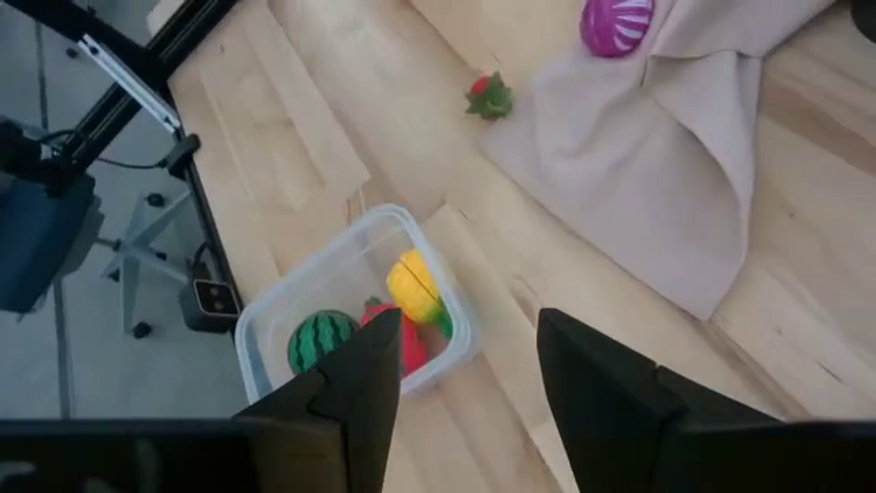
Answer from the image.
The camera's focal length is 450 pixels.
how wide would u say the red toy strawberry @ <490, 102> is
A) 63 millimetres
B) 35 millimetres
B
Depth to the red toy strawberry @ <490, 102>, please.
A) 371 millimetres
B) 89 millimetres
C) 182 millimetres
A
